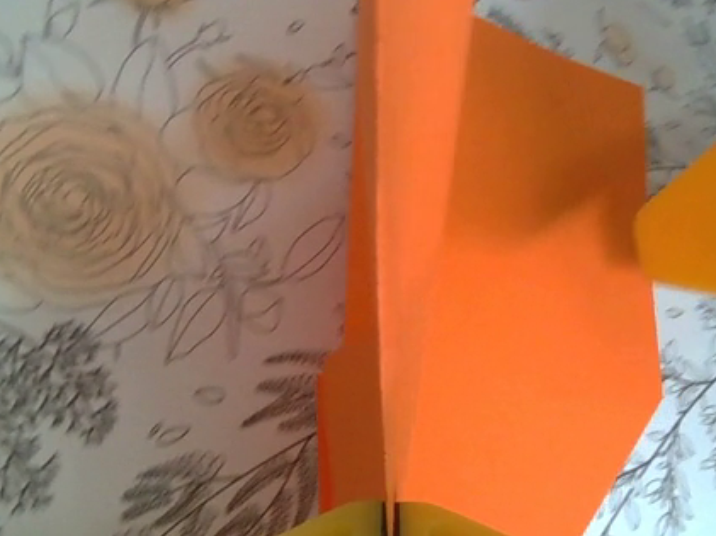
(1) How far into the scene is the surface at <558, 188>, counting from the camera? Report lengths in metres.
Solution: Around 0.176 m.
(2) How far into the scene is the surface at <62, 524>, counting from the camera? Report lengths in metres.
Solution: Around 0.117 m.
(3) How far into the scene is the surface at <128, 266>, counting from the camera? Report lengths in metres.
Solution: Around 0.133 m.
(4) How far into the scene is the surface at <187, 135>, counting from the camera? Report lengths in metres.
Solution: Around 0.144 m.
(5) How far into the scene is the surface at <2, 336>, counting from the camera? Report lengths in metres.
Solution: Around 0.121 m.
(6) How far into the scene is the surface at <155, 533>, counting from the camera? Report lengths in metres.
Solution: Around 0.122 m.
